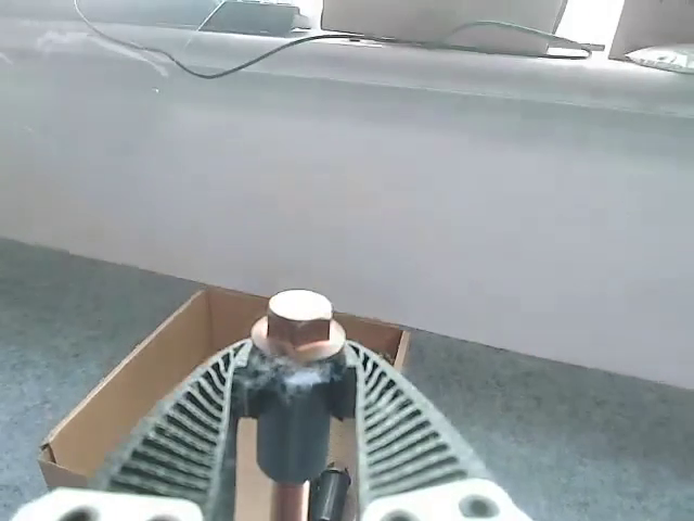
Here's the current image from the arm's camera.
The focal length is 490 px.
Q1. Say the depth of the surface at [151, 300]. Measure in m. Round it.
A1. ~0.55 m

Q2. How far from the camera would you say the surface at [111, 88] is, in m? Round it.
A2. ~0.51 m

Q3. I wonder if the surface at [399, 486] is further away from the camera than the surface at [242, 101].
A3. no

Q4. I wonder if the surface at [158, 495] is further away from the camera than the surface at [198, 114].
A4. no

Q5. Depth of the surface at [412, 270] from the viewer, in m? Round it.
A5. ~0.48 m

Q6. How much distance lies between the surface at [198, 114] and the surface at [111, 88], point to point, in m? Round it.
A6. ~0.10 m

